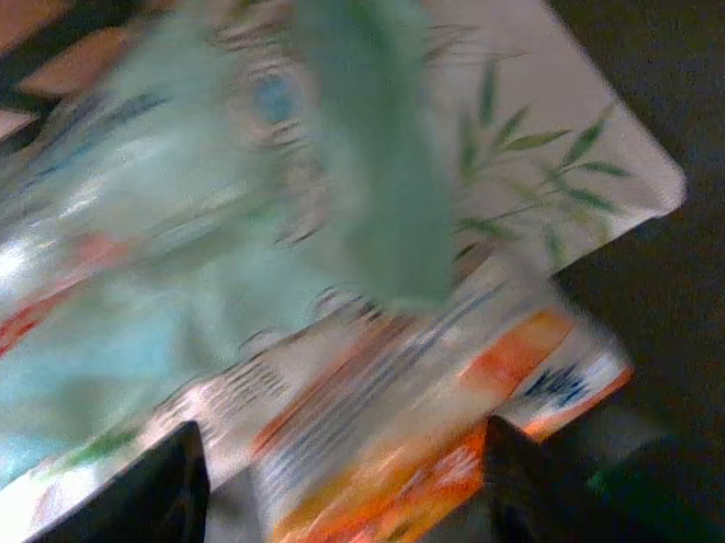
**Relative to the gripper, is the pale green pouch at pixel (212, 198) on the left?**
Yes

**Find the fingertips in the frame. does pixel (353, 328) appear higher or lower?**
In the frame, pixel (353, 328) appears higher than the fingertips.

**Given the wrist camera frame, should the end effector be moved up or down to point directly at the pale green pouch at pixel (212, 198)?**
Up, as the camera sees it.

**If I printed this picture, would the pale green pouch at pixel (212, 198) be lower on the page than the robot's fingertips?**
No.

